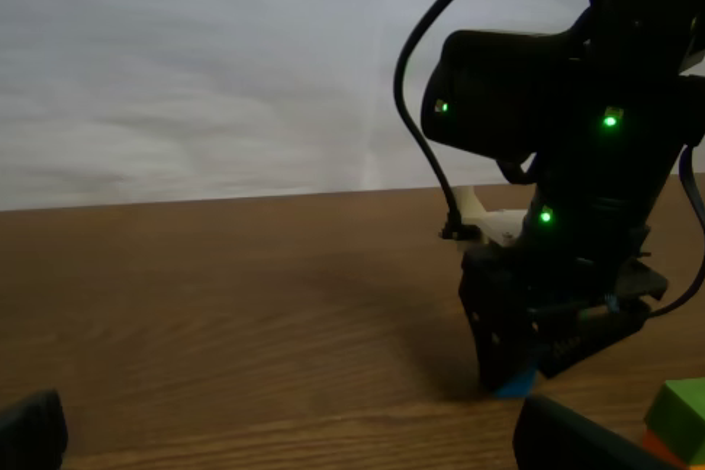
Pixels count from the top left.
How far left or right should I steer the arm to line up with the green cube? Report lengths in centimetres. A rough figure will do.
Right: 18 centimeters
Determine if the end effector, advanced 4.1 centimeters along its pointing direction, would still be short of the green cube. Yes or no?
Yes
